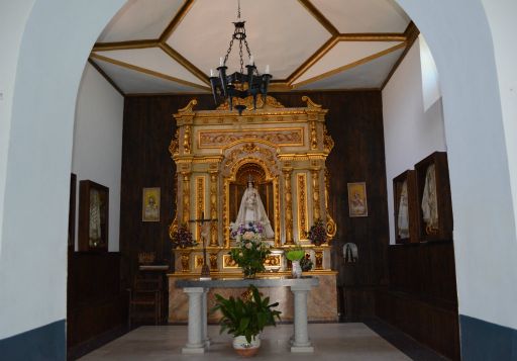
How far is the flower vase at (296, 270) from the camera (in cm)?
708.6
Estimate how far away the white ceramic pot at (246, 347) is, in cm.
619.9
